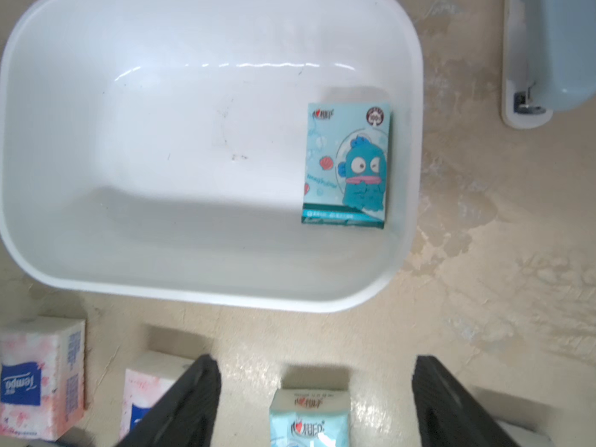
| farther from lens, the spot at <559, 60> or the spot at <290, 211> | spot at <290, 211> |
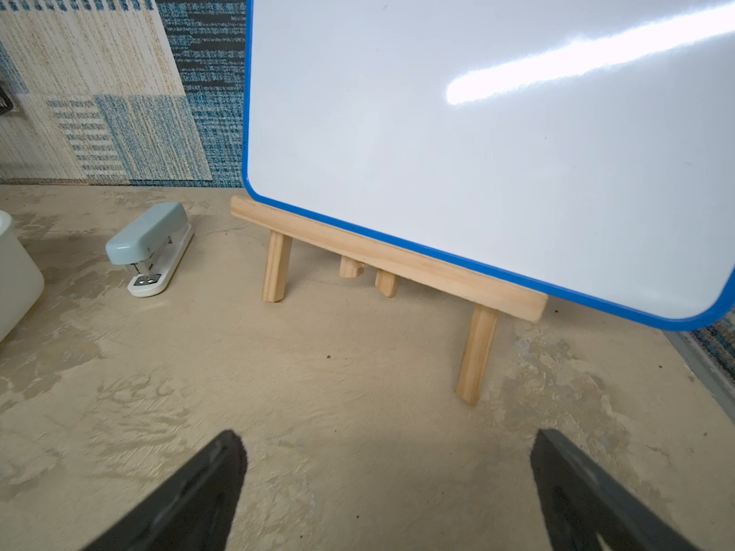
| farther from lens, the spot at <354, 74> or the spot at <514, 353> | spot at <514, 353> |
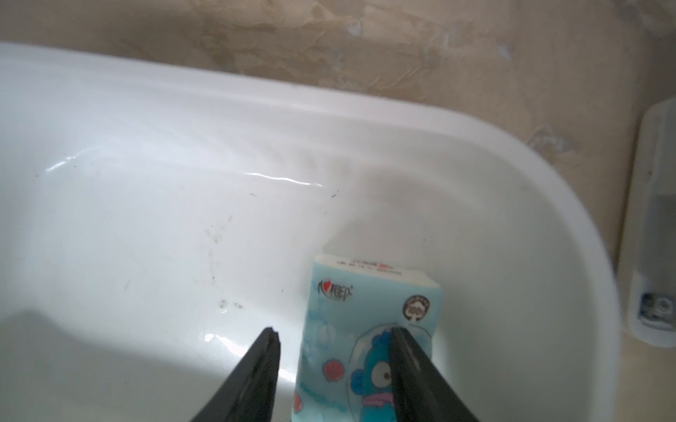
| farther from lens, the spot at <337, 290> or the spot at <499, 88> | spot at <499, 88> |
